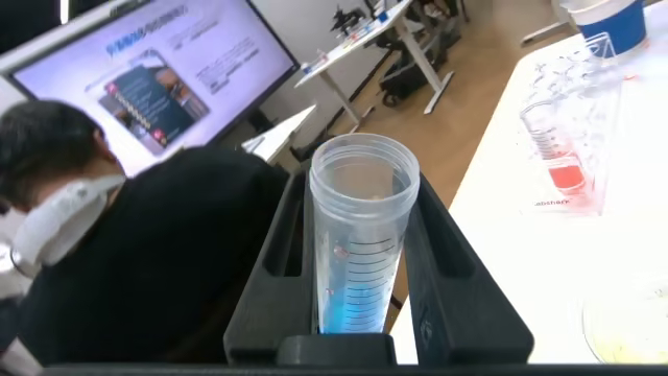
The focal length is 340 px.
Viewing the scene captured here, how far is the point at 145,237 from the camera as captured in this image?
1.885 ft

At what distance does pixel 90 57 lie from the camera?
2.355 meters

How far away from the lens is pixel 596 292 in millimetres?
278

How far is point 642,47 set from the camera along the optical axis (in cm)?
45.6

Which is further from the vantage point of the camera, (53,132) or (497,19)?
(497,19)

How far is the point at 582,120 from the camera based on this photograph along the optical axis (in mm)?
419

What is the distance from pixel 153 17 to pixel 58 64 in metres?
0.758

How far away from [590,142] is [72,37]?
3.022 metres

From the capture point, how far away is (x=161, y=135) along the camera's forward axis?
2561mm

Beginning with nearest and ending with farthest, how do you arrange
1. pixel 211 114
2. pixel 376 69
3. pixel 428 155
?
pixel 428 155
pixel 211 114
pixel 376 69

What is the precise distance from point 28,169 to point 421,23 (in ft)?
13.899

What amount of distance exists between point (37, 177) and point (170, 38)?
98.25 inches

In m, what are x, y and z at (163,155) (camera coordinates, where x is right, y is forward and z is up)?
(-1.252, 2.556, 0.239)

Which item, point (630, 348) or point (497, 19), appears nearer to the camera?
point (630, 348)

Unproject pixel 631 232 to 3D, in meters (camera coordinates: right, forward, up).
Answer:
(0.269, 0.294, -0.040)

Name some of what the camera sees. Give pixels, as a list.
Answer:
- tube [360, 240]

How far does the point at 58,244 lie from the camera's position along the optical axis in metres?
0.549

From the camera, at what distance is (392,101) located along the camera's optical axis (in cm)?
318.0
